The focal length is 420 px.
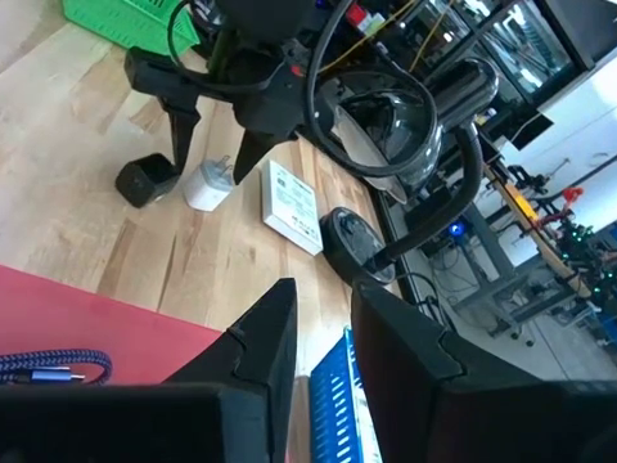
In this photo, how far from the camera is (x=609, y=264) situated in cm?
335.0

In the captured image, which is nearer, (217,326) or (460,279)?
(217,326)

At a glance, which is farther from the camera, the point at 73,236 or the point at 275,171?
the point at 275,171

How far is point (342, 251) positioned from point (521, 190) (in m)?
3.608

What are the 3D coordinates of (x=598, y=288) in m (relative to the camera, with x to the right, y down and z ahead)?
(2.241, 0.443, 3.310)

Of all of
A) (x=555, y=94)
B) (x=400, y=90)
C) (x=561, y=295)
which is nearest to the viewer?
(x=400, y=90)

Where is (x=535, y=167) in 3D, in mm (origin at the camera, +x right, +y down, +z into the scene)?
(2192, -616, 4118)

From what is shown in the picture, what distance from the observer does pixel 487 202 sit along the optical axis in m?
3.704

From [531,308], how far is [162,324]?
3.645 m

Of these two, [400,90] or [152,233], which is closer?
[152,233]

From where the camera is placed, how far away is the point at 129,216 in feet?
1.088

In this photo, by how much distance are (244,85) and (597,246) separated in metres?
4.035

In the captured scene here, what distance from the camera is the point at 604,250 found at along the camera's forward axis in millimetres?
3511

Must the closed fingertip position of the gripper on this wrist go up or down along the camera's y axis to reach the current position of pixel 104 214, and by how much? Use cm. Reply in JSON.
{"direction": "up", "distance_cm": 3.1}

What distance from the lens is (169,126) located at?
1.477 feet

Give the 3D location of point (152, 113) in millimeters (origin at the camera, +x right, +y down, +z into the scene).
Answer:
(-167, -126, 442)

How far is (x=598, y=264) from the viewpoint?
327.7 cm

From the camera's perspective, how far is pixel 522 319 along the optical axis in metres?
3.324

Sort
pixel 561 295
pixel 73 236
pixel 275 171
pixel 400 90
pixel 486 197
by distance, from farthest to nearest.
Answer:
pixel 486 197
pixel 561 295
pixel 275 171
pixel 400 90
pixel 73 236

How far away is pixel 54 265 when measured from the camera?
259mm

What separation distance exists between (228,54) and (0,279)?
228 millimetres

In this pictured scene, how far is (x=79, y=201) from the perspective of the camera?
30.4 cm

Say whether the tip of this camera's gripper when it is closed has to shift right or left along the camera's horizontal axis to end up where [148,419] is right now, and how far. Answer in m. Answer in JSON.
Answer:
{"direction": "left", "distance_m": 0.020}

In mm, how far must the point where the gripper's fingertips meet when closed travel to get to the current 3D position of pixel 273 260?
333

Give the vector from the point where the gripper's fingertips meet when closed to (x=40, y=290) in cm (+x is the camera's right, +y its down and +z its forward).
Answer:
(-13.0, 1.0, 7.8)

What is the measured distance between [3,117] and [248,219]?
23.5 centimetres

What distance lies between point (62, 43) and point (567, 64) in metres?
4.979
